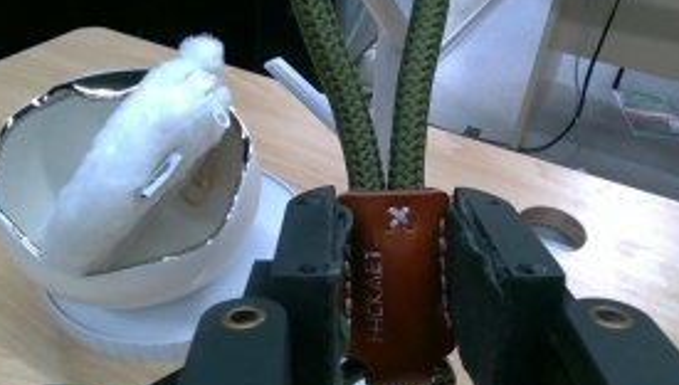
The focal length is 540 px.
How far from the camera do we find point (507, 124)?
68.51 inches

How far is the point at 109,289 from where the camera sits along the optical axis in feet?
0.830

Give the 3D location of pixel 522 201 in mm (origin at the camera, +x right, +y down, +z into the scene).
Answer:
(141, 7, 409)

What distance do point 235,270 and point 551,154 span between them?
1477mm

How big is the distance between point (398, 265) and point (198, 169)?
10.46 inches

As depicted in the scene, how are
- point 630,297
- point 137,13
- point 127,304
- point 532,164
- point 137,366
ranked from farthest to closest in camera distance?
point 137,13, point 532,164, point 630,297, point 137,366, point 127,304

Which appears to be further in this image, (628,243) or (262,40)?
(262,40)

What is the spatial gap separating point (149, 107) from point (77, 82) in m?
0.090

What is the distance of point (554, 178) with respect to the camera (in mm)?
433

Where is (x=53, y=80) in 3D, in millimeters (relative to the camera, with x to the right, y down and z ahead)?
(-278, -109, 528)

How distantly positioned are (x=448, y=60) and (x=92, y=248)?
2017mm

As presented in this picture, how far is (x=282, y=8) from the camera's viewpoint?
149.0 centimetres

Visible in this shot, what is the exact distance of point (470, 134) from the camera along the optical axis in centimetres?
168.9

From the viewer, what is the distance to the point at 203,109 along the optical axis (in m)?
0.238

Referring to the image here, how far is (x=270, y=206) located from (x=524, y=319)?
1.023 ft

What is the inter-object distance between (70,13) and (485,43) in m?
1.583

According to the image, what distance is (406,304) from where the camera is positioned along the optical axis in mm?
95

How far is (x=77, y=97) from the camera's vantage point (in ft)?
0.945

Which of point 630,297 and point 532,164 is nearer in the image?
point 630,297

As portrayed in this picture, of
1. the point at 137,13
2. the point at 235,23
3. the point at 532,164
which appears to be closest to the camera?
the point at 532,164

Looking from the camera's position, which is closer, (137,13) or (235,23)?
(137,13)

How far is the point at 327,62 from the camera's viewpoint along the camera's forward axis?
0.101m

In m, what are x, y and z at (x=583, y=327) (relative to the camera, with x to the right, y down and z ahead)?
(0.031, 0.017, 0.067)
